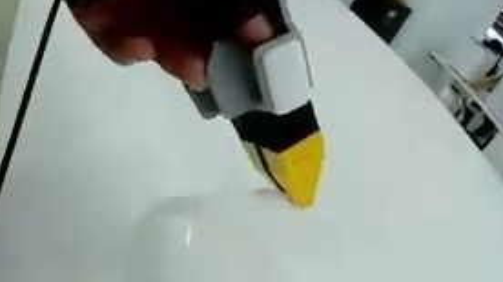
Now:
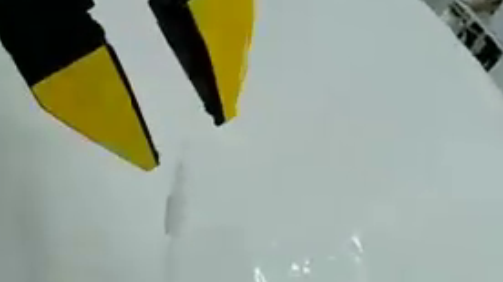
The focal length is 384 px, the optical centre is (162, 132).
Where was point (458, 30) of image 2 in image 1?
[456, 108]
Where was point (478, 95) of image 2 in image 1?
[470, 172]
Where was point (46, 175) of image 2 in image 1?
[90, 220]
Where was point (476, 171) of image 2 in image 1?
[461, 243]
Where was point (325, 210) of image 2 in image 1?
[320, 269]
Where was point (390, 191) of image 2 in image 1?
[379, 257]
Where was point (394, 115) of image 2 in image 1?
[387, 190]
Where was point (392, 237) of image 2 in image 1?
out of view
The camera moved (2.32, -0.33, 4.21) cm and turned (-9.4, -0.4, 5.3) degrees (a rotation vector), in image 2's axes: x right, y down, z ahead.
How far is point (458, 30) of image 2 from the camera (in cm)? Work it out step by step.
In image 1: (456, 108)
Lens distortion: too large to triangulate
Depth ≈ 250.0 cm
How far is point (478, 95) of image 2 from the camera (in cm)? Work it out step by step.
In image 1: (470, 172)
Lens distortion: too large to triangulate
Depth ≈ 62.5 cm
